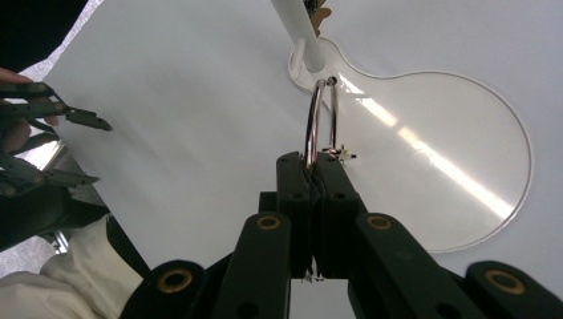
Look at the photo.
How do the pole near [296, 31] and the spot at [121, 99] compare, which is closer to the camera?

pole near [296, 31]

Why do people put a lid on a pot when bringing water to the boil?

A lid keeps the heat in, so the water boils sooner.

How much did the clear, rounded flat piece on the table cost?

Can't tell from the photo

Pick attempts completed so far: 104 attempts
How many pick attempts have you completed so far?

104 attempts

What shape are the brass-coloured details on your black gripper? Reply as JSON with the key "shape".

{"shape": "ring"}

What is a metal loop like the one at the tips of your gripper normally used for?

It is normally used to hold or link things together.

